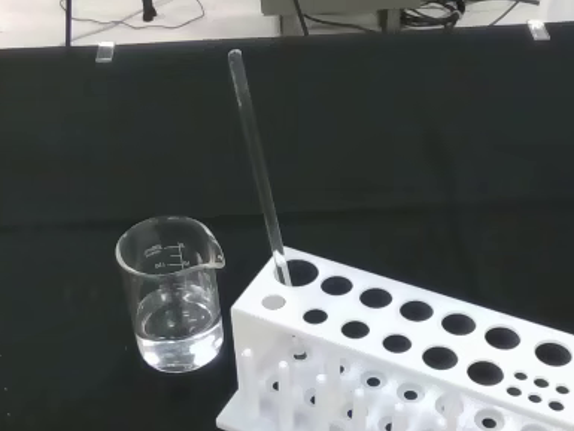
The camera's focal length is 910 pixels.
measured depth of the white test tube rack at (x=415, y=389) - 555 millimetres
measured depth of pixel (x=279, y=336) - 586 millimetres
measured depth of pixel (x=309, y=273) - 619 millimetres
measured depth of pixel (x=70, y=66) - 1038 millimetres
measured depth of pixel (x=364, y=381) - 565 millimetres
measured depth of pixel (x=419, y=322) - 572 millimetres
